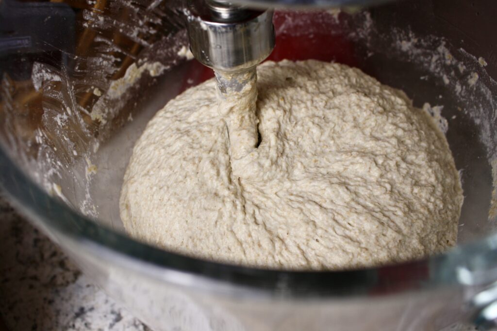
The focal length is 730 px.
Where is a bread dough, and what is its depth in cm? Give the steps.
Location: (296, 174)
Edge pixels: (124, 177), (457, 174)
Span in pixels = sqrt((457 - 124)^2 + (177 - 174)^2) = 333 px
Actual span ≈ 17.0 cm
Distance from the camera = focal length * actual span / span in pixels = 730 * 17.0 / 333 = 37.3 cm
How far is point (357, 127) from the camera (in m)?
0.381
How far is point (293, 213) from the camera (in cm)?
35.3
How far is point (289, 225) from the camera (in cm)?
35.2
